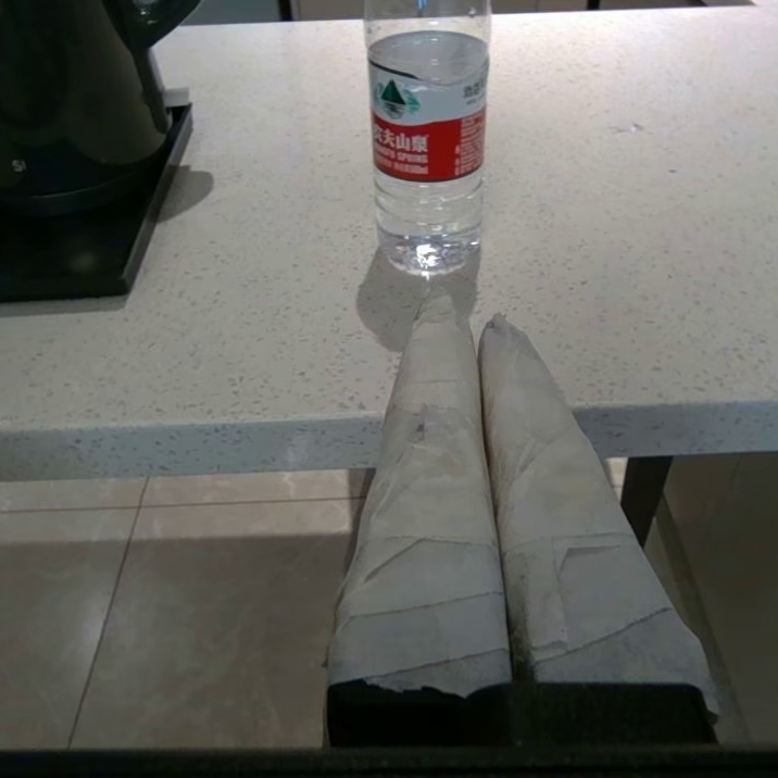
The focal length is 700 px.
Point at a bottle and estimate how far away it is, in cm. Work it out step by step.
Position in the image: (424, 29)
Edges: (372, 135), (484, 135)
Apparent size = 484 − 372 = 112 px
Real size ≈ 5.5 cm
Distance = focal length × real size / apparent size = 700 × 5.5 / 112 = 34.4 cm
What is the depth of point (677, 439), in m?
0.32
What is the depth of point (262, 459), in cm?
32.5
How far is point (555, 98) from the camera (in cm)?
54.4
